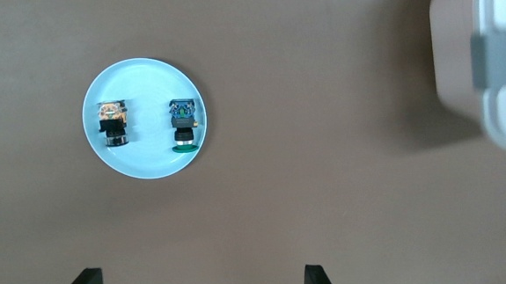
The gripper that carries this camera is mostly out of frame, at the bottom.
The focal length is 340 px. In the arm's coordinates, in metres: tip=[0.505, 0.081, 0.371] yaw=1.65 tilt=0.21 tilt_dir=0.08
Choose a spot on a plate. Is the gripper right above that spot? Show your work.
Plate: at (147, 87)
Spot straight below the gripper: (220, 113)
Gap right in the picture ≈ -0.108 m
Gap up in the picture ≈ 0.043 m
Picture right, in the arm's axes = (cos(yaw), sin(yaw)) = (cos(1.65), sin(1.65)) = (-0.079, 0.997)
Picture up, in the arm's axes = (-sin(yaw), cos(yaw)) = (-0.997, -0.079)
Move = gap right × picture right + gap up × picture up = -0.108 × (-0.079, 0.997) + 0.043 × (-0.997, -0.079) = (-0.034, -0.111) m
Target = tip + move = (0.505, 0.081) + (-0.034, -0.111) = (0.471, -0.030) m
Distance to move = √((-0.034)² + (-0.111)²) = 0.116 m
Lined up (within 0.02 m)? 0.116 ≥ 0.02, so no
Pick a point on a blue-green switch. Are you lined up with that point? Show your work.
Blue-green switch: at (182, 121)
Spot straight below the gripper: (220, 113)
Gap right in the picture ≈ -0.055 m
Gap up in the picture ≈ -0.005 m
Picture right, in the arm's axes = (cos(yaw), sin(yaw)) = (cos(1.65), sin(1.65)) = (-0.079, 0.997)
Picture up, in the arm's axes = (-sin(yaw), cos(yaw)) = (-0.997, -0.079)
Move = gap right × picture right + gap up × picture up = -0.055 × (-0.079, 0.997) + (-0.005) × (-0.997, -0.079) = (0.009, -0.054) m
Target = tip + move = (0.505, 0.081) + (0.009, -0.054) = (0.514, 0.027) m
Distance to move = √(0.009² + (-0.054)²) = 0.055 m
Lined up (within 0.02 m)? 0.055 ≥ 0.02, so no
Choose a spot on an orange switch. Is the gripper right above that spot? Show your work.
Orange switch: at (112, 121)
Spot straight below the gripper: (220, 113)
Gap right in the picture ≈ -0.158 m
Gap up in the picture ≈ -0.003 m
Picture right, in the arm's axes = (cos(yaw), sin(yaw)) = (cos(1.65), sin(1.65)) = (-0.079, 0.997)
Picture up, in the arm's axes = (-sin(yaw), cos(yaw)) = (-0.997, -0.079)
Move = gap right × picture right + gap up × picture up = -0.158 × (-0.079, 0.997) + (-0.003) × (-0.997, -0.079) = (0.015, -0.157) m
Target = tip + move = (0.505, 0.081) + (0.015, -0.157) = (0.520, -0.076) m
Distance to move = √(0.015² + (-0.157)²) = 0.158 m
Lined up (within 0.02 m)? 0.158 ≥ 0.02, so no
